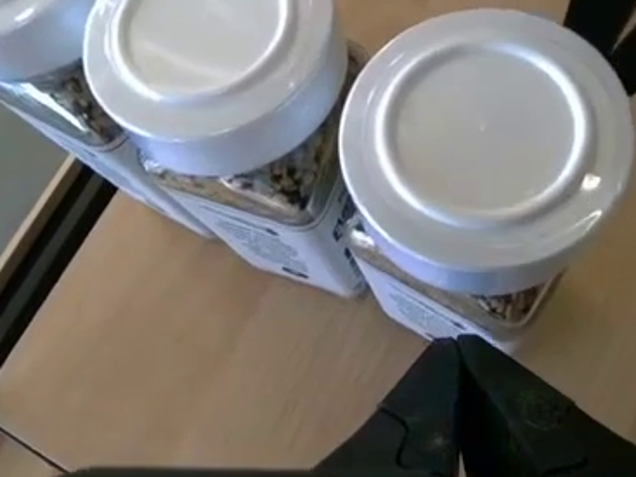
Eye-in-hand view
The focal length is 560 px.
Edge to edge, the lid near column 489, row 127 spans 4.2cm.
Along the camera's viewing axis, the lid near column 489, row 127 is 8.2cm out.
